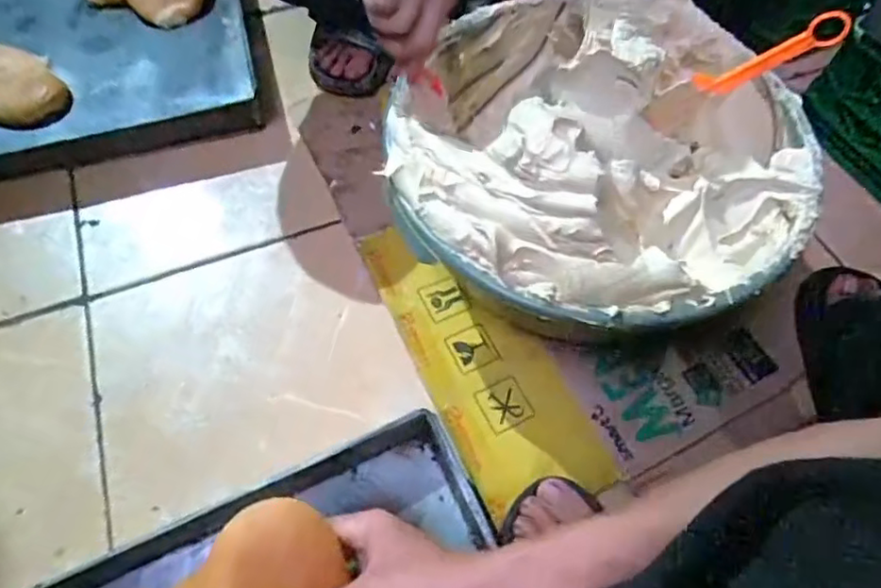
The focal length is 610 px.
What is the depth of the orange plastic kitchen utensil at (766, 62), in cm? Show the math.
Edges: (700, 92), (853, 18)
Real size ≈ 13.6 cm
Size in the image = √((853 - 700)² + (92 - 18)²) = 170 px
Depth = focal length × real size / size in the image = 610 × 13.6 / 170 = 48.8 cm
